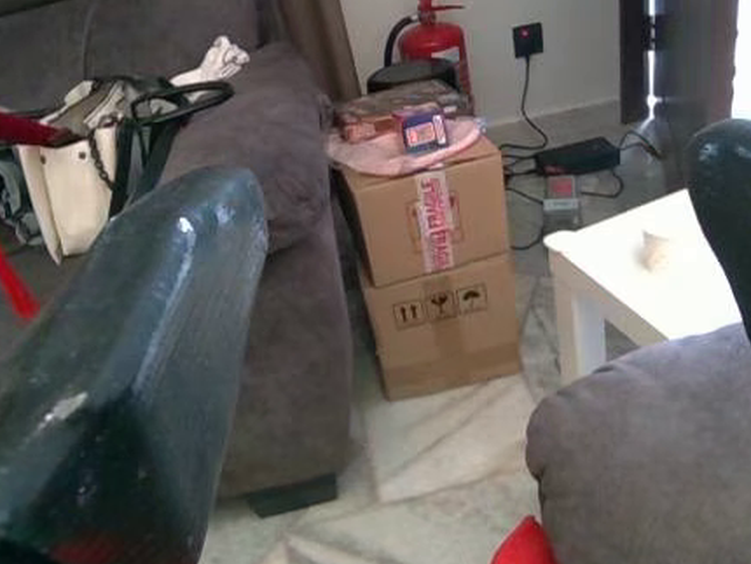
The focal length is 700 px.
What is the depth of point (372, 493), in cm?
105.0
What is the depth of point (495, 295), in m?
1.141
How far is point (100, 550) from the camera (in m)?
0.069
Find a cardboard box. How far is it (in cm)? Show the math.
Location: (447, 332)
Edges: (375, 336), (516, 317)
Size in pixels = √((516 − 375)² + (336 − 317)²) = 142 px
True size ≈ 23.5 cm
Distance from the camera = focal length × true size / size in pixels = 700 × 23.5 / 142 = 115.8 cm
